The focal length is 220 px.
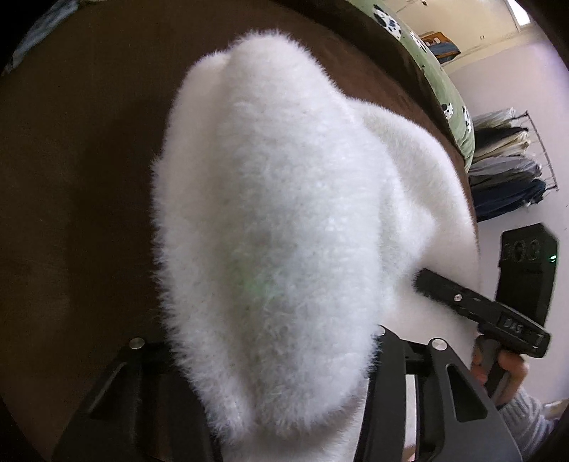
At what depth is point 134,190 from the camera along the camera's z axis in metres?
0.111

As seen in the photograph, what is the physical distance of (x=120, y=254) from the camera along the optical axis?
0.334ft

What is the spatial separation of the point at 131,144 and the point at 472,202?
3.349 feet

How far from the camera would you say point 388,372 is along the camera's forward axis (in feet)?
0.182

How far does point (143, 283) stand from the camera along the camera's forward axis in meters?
0.107

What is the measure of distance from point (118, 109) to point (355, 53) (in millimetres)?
457

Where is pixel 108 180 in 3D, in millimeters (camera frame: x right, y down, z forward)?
(-112, -35, 102)

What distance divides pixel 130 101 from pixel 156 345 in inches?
6.53

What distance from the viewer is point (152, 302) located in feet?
0.353

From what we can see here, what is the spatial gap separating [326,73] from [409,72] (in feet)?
1.094

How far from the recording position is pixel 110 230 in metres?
0.100

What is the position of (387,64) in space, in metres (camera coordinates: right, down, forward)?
(0.250, -0.417, 0.366)

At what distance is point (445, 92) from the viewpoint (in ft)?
1.370

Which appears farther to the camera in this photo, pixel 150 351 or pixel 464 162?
pixel 464 162

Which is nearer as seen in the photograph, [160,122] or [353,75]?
[160,122]

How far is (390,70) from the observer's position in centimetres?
38.5

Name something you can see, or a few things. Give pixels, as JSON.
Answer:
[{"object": "fluffy white garment", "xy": [277, 213]}]

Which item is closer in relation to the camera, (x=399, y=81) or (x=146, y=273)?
(x=146, y=273)
